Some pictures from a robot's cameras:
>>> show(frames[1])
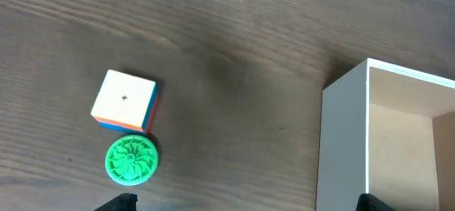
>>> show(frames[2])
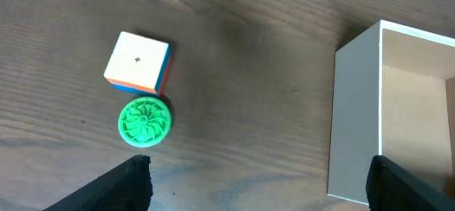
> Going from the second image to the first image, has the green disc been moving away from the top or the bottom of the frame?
the top
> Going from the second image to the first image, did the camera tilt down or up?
up
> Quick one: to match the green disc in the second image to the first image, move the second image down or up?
down
